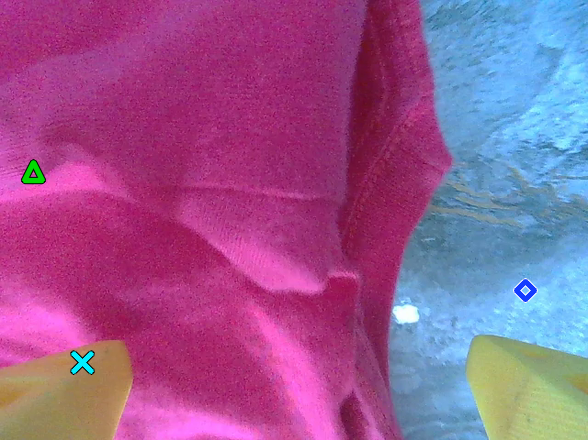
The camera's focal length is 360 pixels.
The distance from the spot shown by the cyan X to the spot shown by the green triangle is forty-seven millimetres.
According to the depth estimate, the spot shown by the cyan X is seventy-eight millimetres from the camera.
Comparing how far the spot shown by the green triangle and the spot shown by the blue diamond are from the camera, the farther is the spot shown by the blue diamond.
